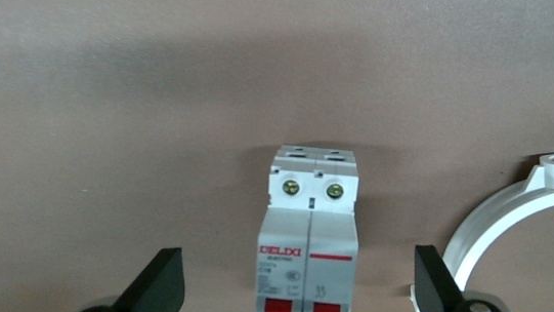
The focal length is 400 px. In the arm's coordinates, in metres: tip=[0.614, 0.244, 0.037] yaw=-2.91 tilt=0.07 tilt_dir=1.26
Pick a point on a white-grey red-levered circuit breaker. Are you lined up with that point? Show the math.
White-grey red-levered circuit breaker: pixel (309, 257)
Where the gripper would land: (298, 253)
Gap right in the picture ≈ 0.006 m
Gap up in the picture ≈ 0.010 m
Picture right, in the arm's axes = (cos(yaw), sin(yaw)) = (cos(-2.91), sin(-2.91)) = (-0.973, -0.230)
Picture up, in the arm's axes = (-sin(yaw), cos(yaw)) = (0.230, -0.973)
Move = gap right × picture right + gap up × picture up = 0.006 × (-0.973, -0.230) + 0.010 × (0.230, -0.973) = (-0.004, -0.011) m
Goal = tip + move = (0.614, 0.244) + (-0.004, -0.011) = (0.610, 0.233) m
Length of the move = √((-0.004)² + (-0.011)²) = 0.012 m
Lined up (within 0.02 m)? 0.012 < 0.02, so yes
